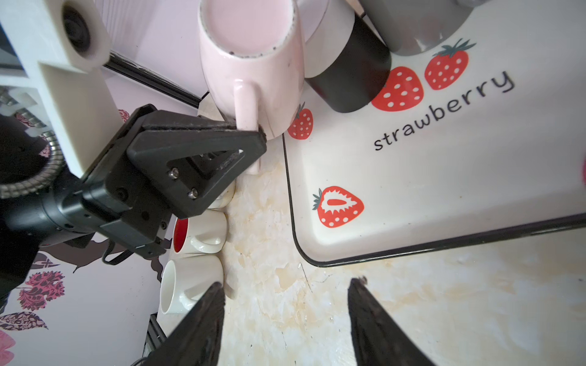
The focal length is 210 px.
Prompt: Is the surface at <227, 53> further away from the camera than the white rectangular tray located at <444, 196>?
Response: no

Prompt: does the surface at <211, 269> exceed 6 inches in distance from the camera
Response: yes

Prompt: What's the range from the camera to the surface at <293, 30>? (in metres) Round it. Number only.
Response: 0.11

